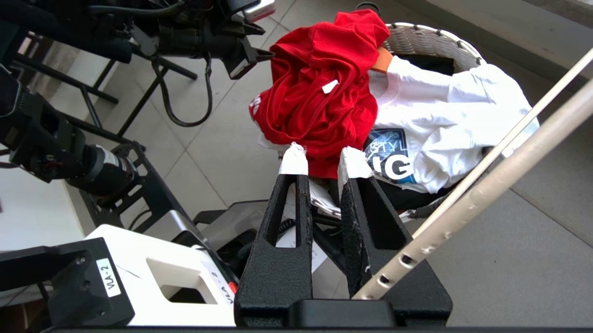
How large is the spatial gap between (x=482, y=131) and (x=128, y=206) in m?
0.735

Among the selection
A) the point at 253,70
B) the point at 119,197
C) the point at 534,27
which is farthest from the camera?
the point at 253,70

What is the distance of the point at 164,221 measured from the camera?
25.80 inches

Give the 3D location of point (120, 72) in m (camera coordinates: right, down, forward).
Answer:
(-0.909, -0.480, 1.528)

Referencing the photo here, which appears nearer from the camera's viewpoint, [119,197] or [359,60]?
[359,60]

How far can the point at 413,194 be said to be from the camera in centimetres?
45.9

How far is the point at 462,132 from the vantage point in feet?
1.332

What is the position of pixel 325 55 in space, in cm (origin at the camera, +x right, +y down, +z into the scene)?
(4.2, -17.3, 46.7)

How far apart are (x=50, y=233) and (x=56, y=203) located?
19.6 cm

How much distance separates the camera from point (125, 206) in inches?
28.01

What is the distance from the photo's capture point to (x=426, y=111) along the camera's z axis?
0.447 m

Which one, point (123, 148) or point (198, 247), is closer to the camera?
point (198, 247)

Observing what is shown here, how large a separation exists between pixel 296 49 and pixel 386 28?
153mm

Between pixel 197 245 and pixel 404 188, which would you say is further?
pixel 197 245

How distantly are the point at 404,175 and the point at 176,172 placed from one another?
1024 millimetres

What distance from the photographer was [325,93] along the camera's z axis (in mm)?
460

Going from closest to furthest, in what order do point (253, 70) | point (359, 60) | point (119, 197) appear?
point (359, 60) < point (119, 197) < point (253, 70)

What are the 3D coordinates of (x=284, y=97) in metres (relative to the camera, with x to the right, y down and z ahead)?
(-0.025, -0.119, 0.515)

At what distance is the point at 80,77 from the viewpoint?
135.9 centimetres

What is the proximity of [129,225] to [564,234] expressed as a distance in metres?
0.937

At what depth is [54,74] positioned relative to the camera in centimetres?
120.6

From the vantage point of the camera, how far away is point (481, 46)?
73.6cm

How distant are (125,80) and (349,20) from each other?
140.9 cm
